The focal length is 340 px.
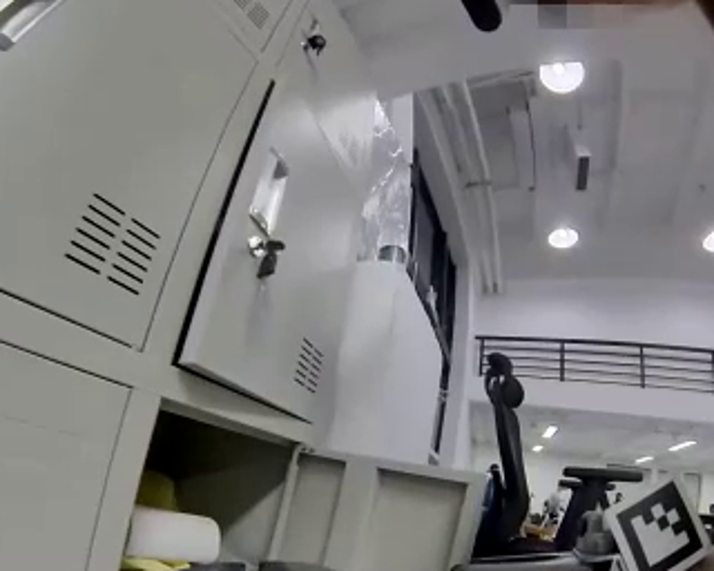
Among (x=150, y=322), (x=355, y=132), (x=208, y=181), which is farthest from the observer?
(x=355, y=132)

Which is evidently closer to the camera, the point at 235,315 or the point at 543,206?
the point at 235,315

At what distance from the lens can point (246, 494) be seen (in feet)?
1.480

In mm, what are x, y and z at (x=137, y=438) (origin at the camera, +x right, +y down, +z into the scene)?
(-173, 117, 209)

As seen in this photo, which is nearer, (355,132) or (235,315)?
(235,315)

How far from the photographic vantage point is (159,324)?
0.252 m

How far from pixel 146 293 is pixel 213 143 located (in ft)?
0.619

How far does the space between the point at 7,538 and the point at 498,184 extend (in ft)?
19.775

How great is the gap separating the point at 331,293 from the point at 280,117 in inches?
10.06

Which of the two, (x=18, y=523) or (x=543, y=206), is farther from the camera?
(x=543, y=206)

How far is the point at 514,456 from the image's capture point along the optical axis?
116.5 centimetres

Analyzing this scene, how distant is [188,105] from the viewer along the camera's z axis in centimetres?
32.0

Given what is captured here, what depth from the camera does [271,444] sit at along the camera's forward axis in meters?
0.481

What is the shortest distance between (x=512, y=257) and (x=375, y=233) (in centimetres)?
622.9

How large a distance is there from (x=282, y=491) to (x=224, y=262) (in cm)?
36.1

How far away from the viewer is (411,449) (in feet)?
2.426

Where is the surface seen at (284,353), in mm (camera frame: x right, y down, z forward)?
(-84, 79, 392)

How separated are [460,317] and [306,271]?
6.073 m

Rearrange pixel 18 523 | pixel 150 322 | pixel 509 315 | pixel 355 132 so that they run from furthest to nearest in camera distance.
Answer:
pixel 509 315
pixel 355 132
pixel 150 322
pixel 18 523

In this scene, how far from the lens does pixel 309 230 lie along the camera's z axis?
472mm

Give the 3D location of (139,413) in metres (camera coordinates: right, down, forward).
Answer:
(-0.172, 0.097, 0.216)

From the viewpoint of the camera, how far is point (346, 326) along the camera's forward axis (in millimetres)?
617

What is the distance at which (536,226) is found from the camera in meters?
5.707
